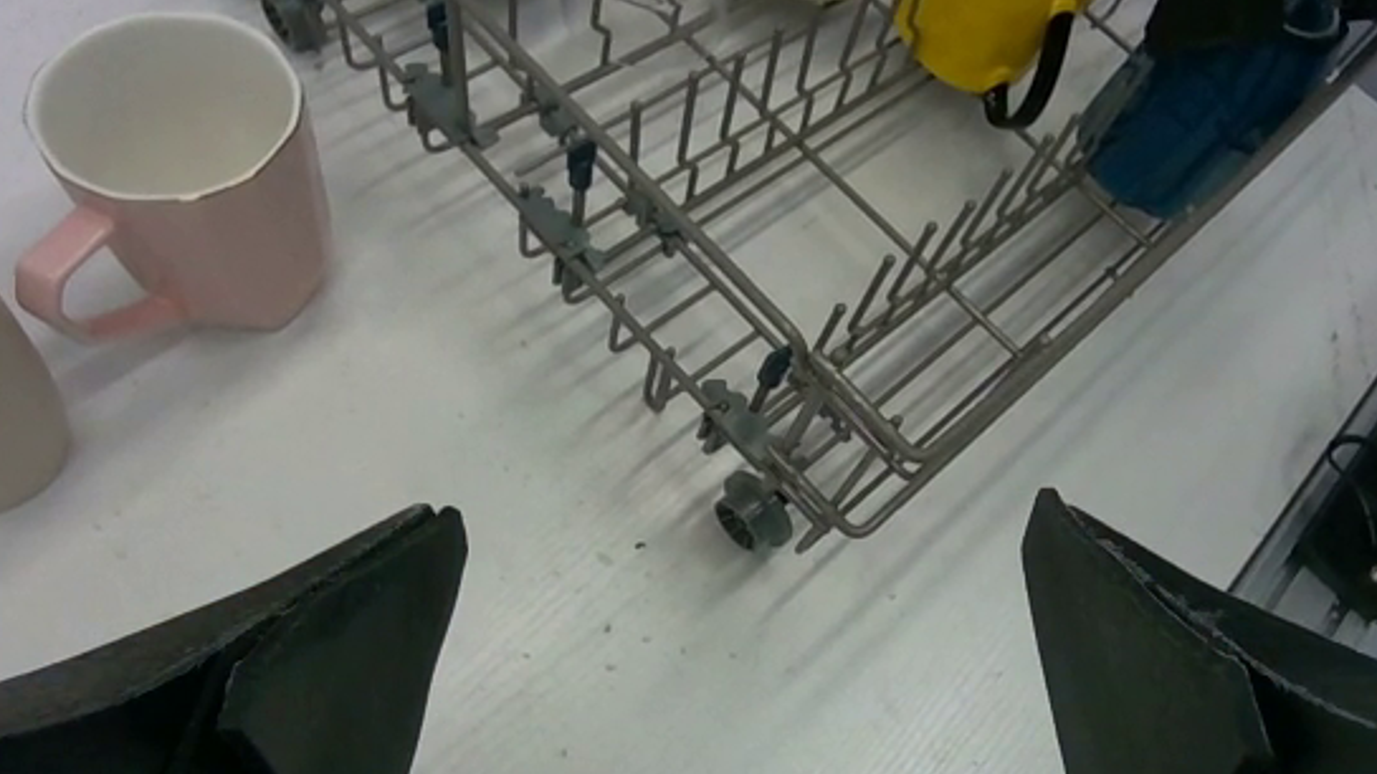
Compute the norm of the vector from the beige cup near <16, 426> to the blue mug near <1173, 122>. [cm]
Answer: approximately 48.3 centimeters
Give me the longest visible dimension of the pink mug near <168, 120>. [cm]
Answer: approximately 11.5 centimeters
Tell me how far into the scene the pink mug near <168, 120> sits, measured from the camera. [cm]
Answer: approximately 36.6 centimeters
